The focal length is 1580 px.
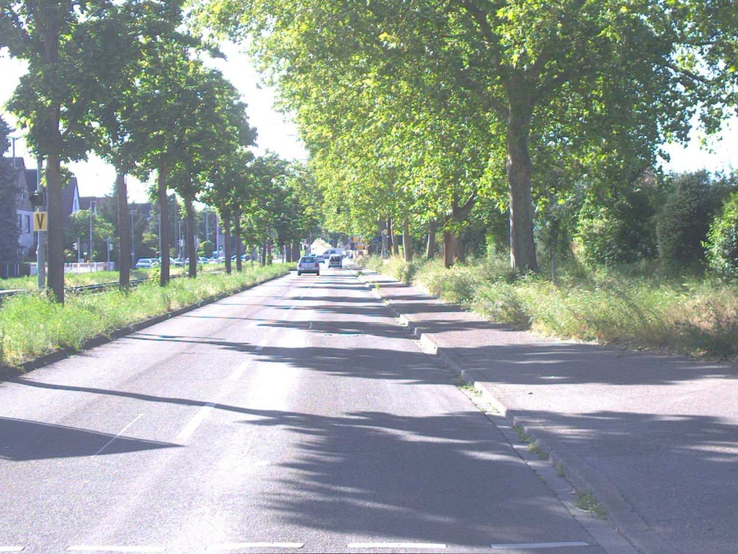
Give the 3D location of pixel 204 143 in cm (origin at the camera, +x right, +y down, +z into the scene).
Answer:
(-531, -427, 5083)

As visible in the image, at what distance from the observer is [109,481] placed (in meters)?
10.5

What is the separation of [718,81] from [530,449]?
93.9ft

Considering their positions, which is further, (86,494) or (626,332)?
(626,332)

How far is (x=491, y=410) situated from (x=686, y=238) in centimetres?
3312

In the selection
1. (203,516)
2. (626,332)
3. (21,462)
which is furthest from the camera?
(626,332)

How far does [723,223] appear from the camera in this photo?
1808 inches

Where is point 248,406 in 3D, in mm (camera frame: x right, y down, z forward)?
(-1193, 1279, 15657)

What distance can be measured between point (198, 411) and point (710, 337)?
691 centimetres

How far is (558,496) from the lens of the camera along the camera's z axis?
9729 millimetres

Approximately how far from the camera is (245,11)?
34.6 meters

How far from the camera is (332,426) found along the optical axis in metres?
13.7

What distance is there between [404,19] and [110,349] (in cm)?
1013

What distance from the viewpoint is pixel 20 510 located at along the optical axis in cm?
943

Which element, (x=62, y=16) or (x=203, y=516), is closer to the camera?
(x=203, y=516)

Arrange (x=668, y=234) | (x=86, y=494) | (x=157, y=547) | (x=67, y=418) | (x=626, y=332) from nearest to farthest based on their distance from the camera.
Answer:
(x=157, y=547), (x=86, y=494), (x=67, y=418), (x=626, y=332), (x=668, y=234)

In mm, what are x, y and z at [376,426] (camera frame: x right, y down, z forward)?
(62, 1281, 13621)

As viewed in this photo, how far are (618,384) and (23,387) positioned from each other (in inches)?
263

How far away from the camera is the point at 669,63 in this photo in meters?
32.5

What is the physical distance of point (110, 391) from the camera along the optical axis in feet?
56.9

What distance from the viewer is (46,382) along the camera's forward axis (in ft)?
61.4

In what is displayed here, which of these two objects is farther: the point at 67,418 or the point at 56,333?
the point at 56,333

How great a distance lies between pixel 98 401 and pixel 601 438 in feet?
20.1
